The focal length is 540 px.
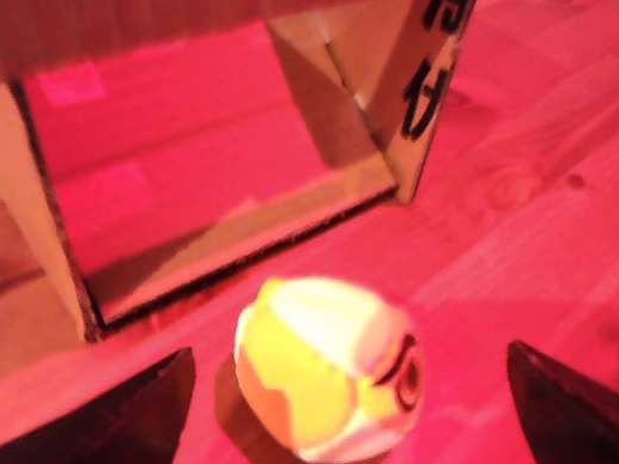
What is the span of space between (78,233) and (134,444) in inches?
3.88

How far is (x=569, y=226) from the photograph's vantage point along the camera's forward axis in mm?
248

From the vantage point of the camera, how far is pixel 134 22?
115 mm

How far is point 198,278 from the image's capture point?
0.19 m

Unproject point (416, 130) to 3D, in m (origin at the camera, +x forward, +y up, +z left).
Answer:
(0.224, 0.042, -0.044)

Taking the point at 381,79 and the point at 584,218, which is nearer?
the point at 381,79

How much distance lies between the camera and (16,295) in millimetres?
196

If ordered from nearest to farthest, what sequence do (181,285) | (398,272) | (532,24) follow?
1. (181,285)
2. (398,272)
3. (532,24)

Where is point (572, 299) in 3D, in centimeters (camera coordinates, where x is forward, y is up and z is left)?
(21.9, -2.8, -10.8)

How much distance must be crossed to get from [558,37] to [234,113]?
0.901 ft

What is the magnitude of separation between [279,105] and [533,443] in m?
0.16

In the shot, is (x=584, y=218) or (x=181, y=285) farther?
(x=584, y=218)

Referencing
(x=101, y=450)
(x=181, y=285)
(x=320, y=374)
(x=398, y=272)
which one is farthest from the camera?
(x=398, y=272)

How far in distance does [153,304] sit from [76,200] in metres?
0.04

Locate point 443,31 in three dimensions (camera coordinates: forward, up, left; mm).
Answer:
(194, 72, -48)

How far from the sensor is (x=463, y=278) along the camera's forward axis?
22.1 cm

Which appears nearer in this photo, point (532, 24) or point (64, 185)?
point (64, 185)

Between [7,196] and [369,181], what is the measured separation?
0.456 ft

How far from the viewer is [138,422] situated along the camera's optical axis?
0.10 m

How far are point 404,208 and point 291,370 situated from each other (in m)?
0.12

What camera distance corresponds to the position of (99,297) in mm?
177

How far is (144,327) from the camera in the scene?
0.629ft

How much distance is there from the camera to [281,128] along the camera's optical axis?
0.22 m
